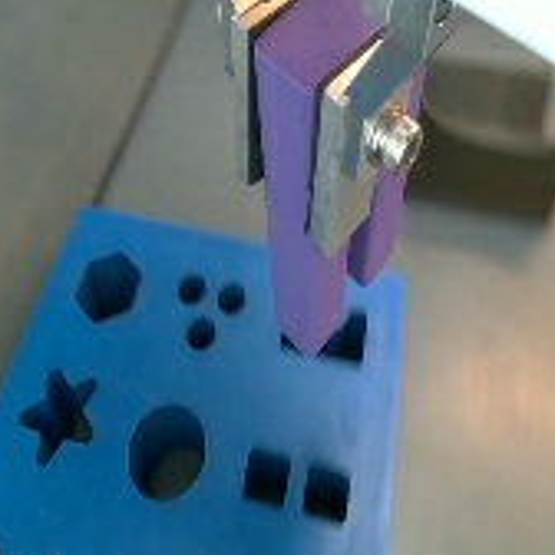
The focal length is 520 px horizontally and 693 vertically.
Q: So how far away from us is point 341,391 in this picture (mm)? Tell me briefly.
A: Close to 300 millimetres.
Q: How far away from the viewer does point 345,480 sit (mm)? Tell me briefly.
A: About 282 millimetres from the camera.
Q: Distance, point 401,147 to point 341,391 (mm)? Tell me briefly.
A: My estimate is 202 millimetres.
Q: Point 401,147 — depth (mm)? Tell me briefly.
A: Roughly 111 millimetres from the viewpoint.
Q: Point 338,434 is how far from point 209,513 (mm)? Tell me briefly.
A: Approximately 77 millimetres.
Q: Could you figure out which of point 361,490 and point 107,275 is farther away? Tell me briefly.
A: My answer is point 107,275.
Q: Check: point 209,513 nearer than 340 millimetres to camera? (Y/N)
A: Y
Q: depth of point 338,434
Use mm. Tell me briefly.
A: 288 millimetres or so.
